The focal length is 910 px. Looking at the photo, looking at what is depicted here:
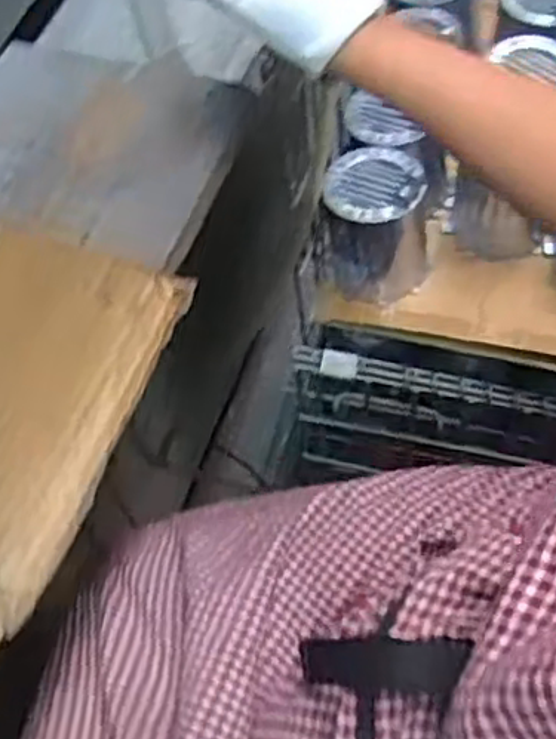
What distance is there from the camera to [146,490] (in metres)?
1.111

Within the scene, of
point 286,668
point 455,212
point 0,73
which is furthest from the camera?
point 455,212

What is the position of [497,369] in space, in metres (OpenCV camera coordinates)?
(0.200, -0.001, 0.827)

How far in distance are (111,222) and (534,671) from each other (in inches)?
15.98

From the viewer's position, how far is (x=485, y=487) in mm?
580

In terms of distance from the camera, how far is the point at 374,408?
0.921m

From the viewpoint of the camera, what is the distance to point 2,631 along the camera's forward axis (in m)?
0.460

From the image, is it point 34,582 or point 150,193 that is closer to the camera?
point 34,582

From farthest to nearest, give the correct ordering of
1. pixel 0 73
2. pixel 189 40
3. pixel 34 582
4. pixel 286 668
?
pixel 189 40
pixel 0 73
pixel 286 668
pixel 34 582

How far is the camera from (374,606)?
542 millimetres

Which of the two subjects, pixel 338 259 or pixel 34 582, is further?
pixel 338 259

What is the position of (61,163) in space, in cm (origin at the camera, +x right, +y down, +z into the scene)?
(-14.3, -13.7, 60.4)

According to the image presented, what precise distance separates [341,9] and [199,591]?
0.370 metres

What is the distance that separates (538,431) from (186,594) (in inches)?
16.15

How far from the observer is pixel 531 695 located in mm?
270

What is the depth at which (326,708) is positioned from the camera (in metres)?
0.503

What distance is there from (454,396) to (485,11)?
14.43 inches

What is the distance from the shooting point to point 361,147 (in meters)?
0.790

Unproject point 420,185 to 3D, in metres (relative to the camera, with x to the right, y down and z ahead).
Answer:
(0.118, -0.153, 0.745)

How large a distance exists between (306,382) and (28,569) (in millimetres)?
477

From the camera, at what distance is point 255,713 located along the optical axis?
54.4cm

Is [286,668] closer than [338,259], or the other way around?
[286,668]

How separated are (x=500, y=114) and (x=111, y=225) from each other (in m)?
0.251
